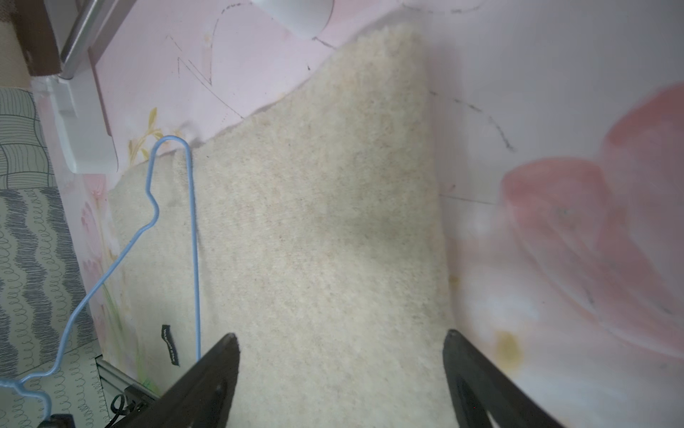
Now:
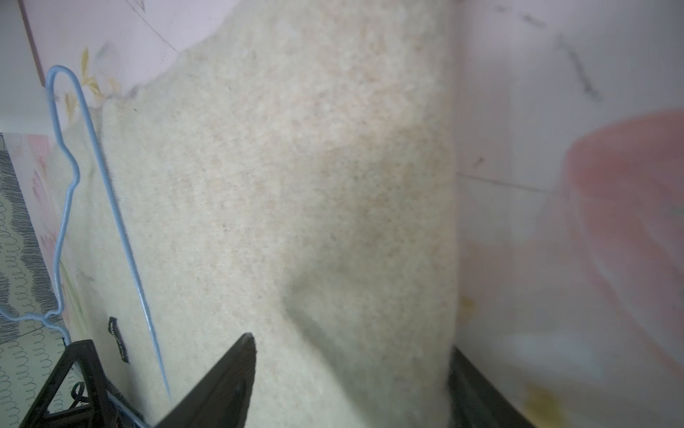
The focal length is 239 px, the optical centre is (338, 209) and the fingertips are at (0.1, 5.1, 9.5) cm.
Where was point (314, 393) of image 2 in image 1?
[353, 353]
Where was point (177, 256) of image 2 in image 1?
[237, 264]
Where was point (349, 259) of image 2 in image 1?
[378, 249]
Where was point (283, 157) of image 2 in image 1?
[329, 188]
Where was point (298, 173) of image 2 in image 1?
[340, 198]
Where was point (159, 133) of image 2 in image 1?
[229, 173]
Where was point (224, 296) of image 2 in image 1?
[278, 291]
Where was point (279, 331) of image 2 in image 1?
[324, 311]
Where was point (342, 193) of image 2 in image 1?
[371, 209]
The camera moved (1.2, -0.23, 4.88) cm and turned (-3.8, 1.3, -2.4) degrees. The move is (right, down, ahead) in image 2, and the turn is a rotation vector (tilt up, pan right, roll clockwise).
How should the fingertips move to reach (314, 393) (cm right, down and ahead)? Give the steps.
Same point in image 1: (353, 353)
Lens distortion: small
With the camera's turn undone = (353, 353) rotated by (3.8, -1.3, 2.4) degrees = (342, 332)
Shift in y = 332 - 393 = -61 px
Pixels from centre = 332 - 209 = 123 px
Depth = (focal length * move down - pixels from centre * move ahead) / shift = (239 * (-0.23) - 123 * 4.88) / (-61) = (-54.97 - 600.24) / (-61) = -655.21 / (-61) = 10.7 cm
Right of the camera ≈ -1.1 cm
Down from the camera ≈ 7.7 cm
From the fingertips = (right, down, depth) - fingertips = (-1.1, 7.7, 10.7) - (0.1, 5.1, 9.5) = (-1.2, 2.6, 1.2) cm
Is that point where the fingertips would close? no
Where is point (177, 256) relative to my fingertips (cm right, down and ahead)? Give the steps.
Same point in image 1: (237, 264)
Lens distortion: small
With the camera's turn undone = (237, 264) rotated by (3.8, -1.3, 2.4) degrees = (230, 244)
Shift in x = 230 - 177 = 53 px
Pixels from centre = 230 - 338 = -108 px
Depth = (focal length * move right - pixels from centre * move ahead) / shift = (239 * 1.2 - (-108) * 4.88) / 53 = (286.8 - (-527.04)) / 53 = 813.84 / 53 = 15.4 cm
Right of the camera = (x - centre x) * depth / focal length = (177 - 338) * 15.4 / 239 = -10.4 cm
Down from the camera = (y - centre y) * depth / focal length = (256 - 209) * 15.4 / 239 = 3.0 cm
From the fingertips = (right, down, depth) - fingertips = (-10.4, 3.0, 15.4) - (0.1, 5.1, 9.5) = (-10.5, -2.1, 5.9) cm
Is that point where the fingertips would close? no
